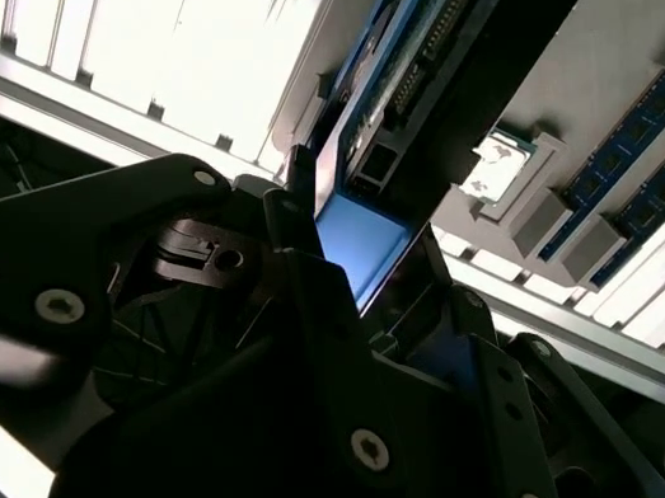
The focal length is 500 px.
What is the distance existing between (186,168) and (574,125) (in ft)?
0.74

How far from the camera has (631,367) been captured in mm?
363

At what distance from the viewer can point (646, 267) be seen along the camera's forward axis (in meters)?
0.32

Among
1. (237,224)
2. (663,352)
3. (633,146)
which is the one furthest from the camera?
(663,352)

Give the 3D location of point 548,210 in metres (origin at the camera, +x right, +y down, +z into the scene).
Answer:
(0.115, -0.021, 0.273)

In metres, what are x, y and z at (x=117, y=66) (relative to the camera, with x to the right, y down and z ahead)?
(-0.111, -0.095, 0.253)

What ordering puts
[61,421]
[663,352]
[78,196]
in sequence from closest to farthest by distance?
[61,421], [78,196], [663,352]

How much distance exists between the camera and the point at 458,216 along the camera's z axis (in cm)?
28.7

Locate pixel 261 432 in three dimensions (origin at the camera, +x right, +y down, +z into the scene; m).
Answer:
(-0.010, 0.025, 0.069)

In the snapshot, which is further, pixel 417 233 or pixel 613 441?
pixel 417 233

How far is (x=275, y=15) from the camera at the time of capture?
24.0 centimetres

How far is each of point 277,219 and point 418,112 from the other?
0.04 m

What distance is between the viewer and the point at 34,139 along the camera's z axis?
3.713ft

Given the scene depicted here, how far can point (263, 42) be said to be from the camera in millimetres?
247

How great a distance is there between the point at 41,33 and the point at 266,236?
216 mm

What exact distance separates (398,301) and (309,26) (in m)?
0.17

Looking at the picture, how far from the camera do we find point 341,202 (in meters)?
0.12

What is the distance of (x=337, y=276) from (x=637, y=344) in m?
0.33

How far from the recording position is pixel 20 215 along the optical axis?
7.4cm

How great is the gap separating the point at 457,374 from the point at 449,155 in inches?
1.88

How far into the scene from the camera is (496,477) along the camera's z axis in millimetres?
73

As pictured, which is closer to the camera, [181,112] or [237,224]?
[237,224]

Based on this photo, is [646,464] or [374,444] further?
[646,464]
